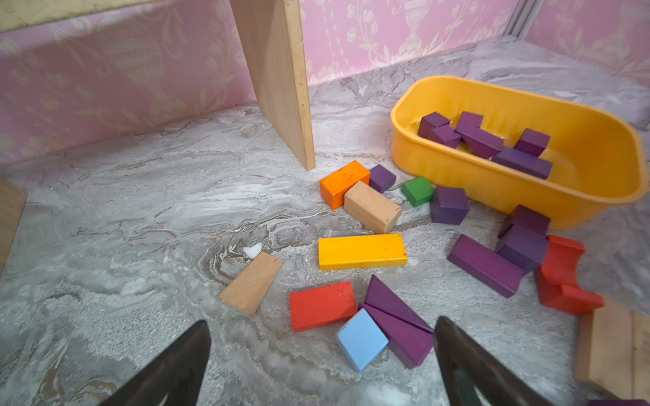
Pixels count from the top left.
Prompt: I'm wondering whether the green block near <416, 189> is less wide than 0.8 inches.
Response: No

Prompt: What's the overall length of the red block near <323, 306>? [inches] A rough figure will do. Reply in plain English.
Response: close to 2 inches

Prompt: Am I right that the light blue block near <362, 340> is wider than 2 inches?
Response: No

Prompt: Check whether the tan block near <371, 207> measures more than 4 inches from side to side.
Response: No

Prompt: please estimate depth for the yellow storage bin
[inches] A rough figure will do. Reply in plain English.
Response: The camera is 11 inches from the yellow storage bin.

